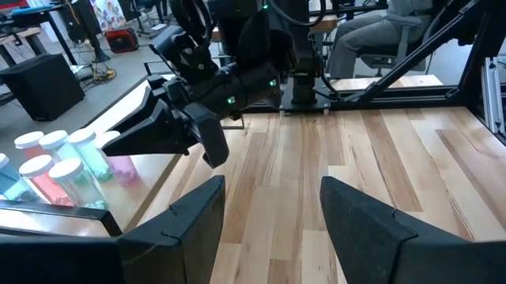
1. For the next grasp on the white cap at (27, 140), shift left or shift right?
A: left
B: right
A
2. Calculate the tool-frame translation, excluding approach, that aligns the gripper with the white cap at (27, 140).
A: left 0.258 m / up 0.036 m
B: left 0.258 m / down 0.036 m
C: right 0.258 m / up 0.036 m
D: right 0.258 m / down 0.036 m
B
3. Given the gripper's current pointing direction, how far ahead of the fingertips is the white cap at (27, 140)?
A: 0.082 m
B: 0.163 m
B
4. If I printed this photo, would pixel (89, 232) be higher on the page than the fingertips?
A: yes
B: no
B
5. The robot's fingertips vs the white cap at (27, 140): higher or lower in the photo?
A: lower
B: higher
A
